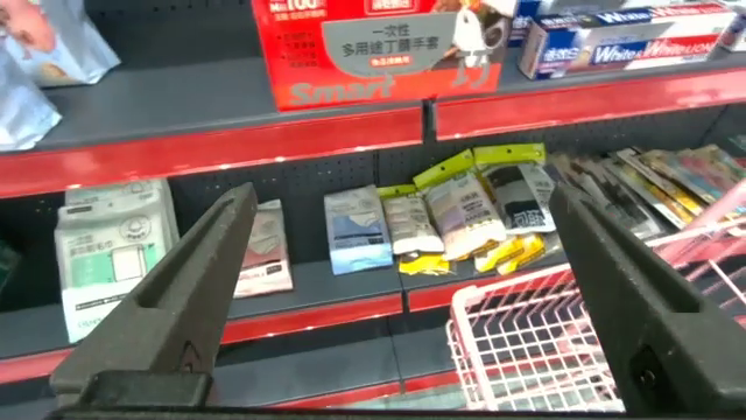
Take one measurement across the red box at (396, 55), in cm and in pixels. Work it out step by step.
Physical size ≈ 22.6 cm
Endpoints: (265, 55), (504, 55)
Size in pixels = 504 − 265 = 239 px
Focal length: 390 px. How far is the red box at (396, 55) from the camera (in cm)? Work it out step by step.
Depth = focal length × physical size / size in pixels = 390 × 22.6 / 239 = 36.9 cm
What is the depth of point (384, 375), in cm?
100.9
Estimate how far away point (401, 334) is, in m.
1.06
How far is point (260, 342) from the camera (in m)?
1.05
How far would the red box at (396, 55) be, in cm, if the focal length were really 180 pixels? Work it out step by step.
Depth = focal length × physical size / size in pixels = 180 × 22.6 / 239 = 17.0 cm
